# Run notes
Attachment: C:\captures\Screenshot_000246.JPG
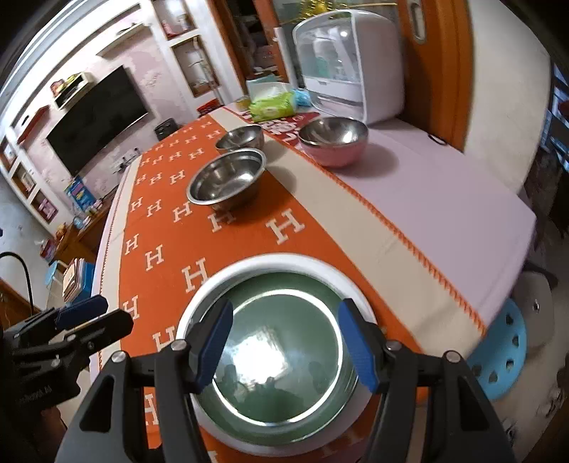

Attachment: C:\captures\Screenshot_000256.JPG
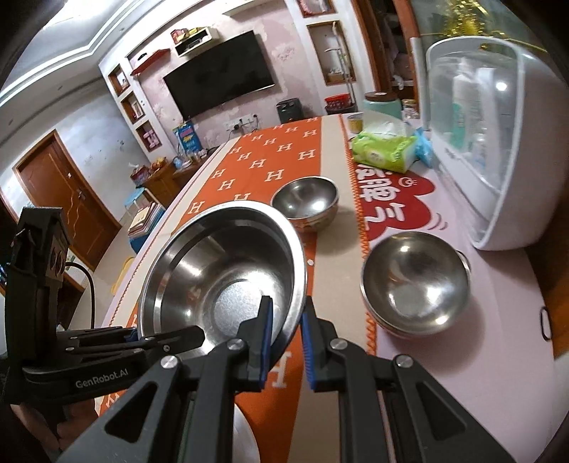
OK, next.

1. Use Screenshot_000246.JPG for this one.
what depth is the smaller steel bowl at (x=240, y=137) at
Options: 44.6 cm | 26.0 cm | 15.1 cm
44.6 cm
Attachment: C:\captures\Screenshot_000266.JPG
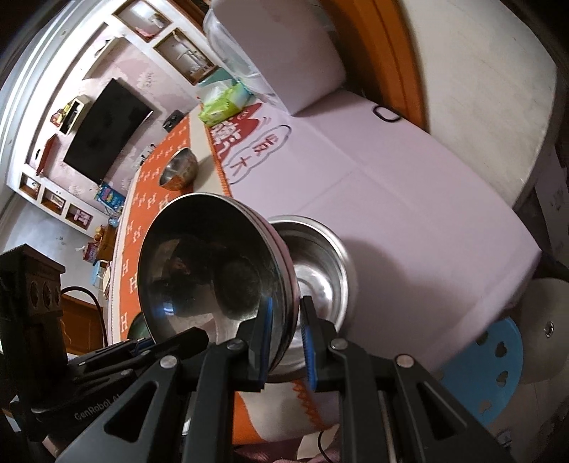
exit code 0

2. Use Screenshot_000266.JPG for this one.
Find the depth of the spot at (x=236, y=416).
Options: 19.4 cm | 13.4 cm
19.4 cm
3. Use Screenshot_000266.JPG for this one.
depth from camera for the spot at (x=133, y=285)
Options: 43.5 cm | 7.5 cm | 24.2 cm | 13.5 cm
43.5 cm
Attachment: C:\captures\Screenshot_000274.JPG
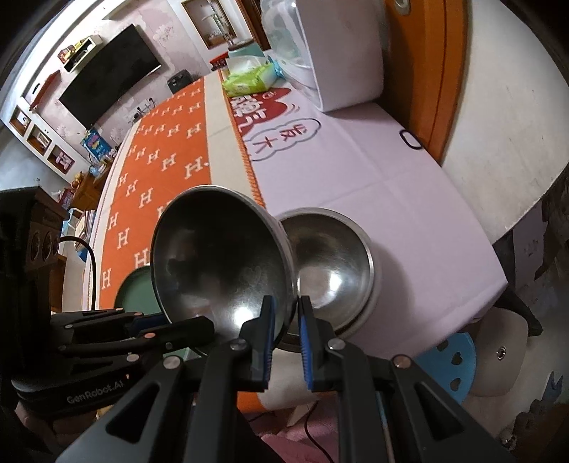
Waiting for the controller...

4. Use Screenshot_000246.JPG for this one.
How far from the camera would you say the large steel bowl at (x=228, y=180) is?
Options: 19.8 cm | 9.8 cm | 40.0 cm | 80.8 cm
40.0 cm
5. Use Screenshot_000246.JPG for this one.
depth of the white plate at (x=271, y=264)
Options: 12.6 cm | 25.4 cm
25.4 cm
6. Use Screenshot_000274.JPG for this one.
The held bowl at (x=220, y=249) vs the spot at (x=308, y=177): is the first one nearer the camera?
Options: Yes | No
Yes
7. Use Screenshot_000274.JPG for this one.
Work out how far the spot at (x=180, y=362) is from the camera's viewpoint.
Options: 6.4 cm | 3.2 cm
6.4 cm
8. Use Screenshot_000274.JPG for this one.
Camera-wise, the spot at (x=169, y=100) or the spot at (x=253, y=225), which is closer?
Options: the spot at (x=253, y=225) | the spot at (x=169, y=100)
the spot at (x=253, y=225)
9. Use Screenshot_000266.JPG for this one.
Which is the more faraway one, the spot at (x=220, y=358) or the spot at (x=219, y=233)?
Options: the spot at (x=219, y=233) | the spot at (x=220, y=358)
the spot at (x=219, y=233)
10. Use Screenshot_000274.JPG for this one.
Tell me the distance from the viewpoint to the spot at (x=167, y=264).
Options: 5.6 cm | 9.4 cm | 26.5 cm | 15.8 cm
15.8 cm
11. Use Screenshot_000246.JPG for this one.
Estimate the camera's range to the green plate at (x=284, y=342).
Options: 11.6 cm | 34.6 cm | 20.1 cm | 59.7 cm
20.1 cm
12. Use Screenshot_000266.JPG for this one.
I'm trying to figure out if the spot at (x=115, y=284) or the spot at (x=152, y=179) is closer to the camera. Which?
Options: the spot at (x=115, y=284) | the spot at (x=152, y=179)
the spot at (x=115, y=284)
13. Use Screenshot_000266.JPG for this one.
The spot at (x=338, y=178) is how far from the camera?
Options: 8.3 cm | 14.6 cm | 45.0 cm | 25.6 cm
25.6 cm
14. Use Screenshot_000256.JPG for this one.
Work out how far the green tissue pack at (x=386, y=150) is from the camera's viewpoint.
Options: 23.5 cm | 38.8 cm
38.8 cm
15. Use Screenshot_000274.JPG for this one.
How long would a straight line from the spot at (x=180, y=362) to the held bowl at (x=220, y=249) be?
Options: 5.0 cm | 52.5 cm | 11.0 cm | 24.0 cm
11.0 cm
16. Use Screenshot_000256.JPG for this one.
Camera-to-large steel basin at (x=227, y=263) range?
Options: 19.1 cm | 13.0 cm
19.1 cm
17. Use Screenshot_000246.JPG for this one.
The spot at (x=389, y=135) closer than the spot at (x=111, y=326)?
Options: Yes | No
No
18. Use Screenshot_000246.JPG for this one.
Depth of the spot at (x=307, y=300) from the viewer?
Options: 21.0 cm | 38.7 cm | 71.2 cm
21.0 cm
